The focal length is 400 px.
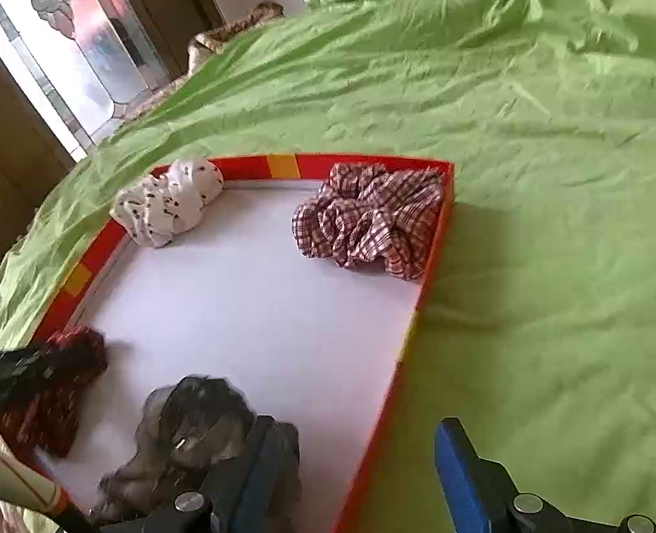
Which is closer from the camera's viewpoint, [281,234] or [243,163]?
[281,234]

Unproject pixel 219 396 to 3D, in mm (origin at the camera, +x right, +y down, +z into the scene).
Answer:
(-44, 50, 146)

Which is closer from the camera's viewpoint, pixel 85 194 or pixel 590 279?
pixel 590 279

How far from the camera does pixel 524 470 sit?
12.9 centimetres

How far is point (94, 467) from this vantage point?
0.18 meters

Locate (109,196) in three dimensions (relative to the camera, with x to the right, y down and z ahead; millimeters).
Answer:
(-234, -82, 375)

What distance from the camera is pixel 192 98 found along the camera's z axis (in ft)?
1.65

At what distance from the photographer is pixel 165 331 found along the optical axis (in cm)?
22.9

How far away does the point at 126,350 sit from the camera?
9.06 inches

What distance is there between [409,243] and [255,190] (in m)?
0.15

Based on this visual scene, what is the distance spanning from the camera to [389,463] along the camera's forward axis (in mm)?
149

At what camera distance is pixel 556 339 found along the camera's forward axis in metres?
0.16

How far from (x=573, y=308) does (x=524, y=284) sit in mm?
29

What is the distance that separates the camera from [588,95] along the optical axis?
278 mm

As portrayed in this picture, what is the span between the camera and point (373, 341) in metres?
0.18

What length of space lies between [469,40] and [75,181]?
0.53 meters

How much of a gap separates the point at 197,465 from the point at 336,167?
0.18 meters

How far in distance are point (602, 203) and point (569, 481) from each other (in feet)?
0.56

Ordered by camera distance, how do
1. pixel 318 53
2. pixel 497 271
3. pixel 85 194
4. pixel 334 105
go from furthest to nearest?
pixel 318 53
pixel 85 194
pixel 334 105
pixel 497 271

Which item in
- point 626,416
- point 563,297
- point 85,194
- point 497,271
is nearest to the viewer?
point 626,416

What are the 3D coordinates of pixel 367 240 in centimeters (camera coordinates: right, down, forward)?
(2.0, -1.3, 19.8)

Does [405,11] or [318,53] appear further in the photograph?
[318,53]

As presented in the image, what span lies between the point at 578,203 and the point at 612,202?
25 millimetres
